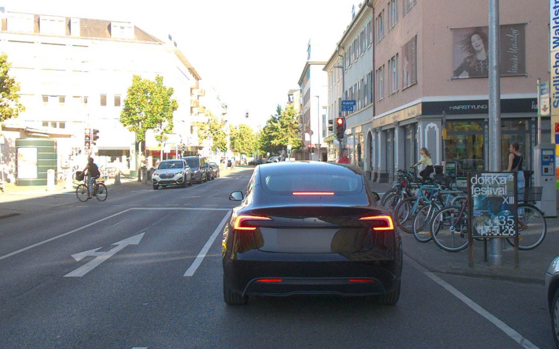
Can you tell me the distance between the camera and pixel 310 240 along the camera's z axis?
5.72m

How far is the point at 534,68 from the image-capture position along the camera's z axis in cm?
2568

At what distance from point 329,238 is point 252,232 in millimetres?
723

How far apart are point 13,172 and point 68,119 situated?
1537 inches

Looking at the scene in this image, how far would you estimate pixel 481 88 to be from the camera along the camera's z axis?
2641 centimetres

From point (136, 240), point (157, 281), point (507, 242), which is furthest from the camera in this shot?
point (136, 240)

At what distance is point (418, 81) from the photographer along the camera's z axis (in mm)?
28119

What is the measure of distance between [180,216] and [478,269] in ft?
31.7

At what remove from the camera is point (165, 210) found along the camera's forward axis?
18438 mm

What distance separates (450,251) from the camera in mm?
9934

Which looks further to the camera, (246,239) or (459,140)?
(459,140)

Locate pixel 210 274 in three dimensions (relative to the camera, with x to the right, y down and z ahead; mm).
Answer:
(-911, 1267, 8270)

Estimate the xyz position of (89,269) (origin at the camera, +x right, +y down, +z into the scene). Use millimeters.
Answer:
(-2625, 1247, 8666)

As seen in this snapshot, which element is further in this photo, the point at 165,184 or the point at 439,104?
the point at 165,184

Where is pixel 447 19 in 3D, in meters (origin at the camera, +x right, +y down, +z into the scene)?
(7.38, -6.46, 26.81)

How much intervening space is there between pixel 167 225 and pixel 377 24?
2768cm

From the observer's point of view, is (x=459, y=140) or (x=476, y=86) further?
(x=459, y=140)

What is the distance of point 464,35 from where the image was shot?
26.6m

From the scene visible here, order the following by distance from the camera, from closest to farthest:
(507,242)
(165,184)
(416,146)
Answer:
(507,242), (416,146), (165,184)

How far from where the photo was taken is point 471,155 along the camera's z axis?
32347mm

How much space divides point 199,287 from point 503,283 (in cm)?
370

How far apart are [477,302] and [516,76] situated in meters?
21.5

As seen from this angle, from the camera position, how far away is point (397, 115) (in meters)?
32.1
